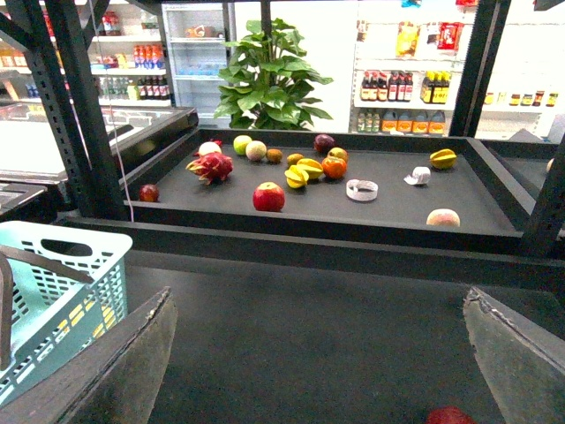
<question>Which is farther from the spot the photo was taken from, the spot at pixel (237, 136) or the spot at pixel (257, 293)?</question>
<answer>spot at pixel (237, 136)</answer>
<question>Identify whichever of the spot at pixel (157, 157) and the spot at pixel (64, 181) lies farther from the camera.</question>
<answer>spot at pixel (157, 157)</answer>
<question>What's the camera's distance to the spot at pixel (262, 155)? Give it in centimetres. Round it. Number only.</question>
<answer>138</answer>
